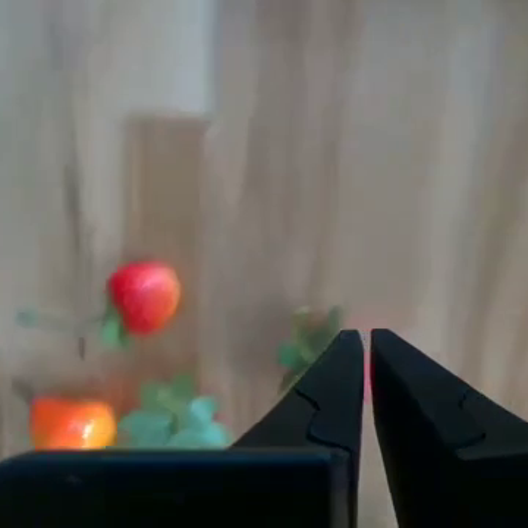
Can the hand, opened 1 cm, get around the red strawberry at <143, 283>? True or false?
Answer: false
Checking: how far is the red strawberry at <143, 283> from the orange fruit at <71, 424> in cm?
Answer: 6.3
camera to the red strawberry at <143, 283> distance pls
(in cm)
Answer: 17.6
